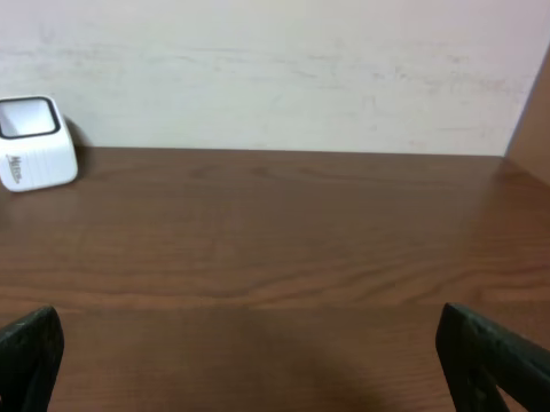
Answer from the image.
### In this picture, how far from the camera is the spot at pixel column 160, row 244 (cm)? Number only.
38.3

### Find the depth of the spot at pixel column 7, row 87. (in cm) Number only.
50.2

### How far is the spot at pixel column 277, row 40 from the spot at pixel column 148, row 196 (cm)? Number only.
28.9

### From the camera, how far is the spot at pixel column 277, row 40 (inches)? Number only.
21.1

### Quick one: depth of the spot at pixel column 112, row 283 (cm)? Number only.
32.7

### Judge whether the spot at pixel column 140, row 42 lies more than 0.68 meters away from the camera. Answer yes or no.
No

